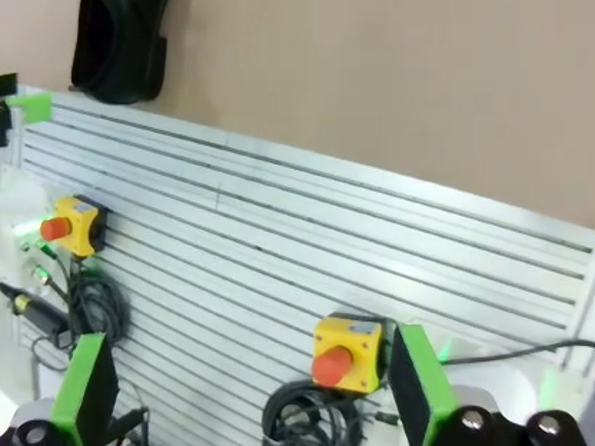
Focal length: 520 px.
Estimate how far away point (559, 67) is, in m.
0.346
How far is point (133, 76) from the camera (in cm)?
51.3
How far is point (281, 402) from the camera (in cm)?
66.9
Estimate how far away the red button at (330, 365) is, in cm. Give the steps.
Real size ≈ 5.2 cm
Opposite edges: (315, 381), (348, 348)
Size in pixels = sqrt((348 - 315)^2 + (381 - 348)^2) = 47 px
Depth = focal length * real size / size in pixels = 520 * 5.2 / 47 = 57.5 cm
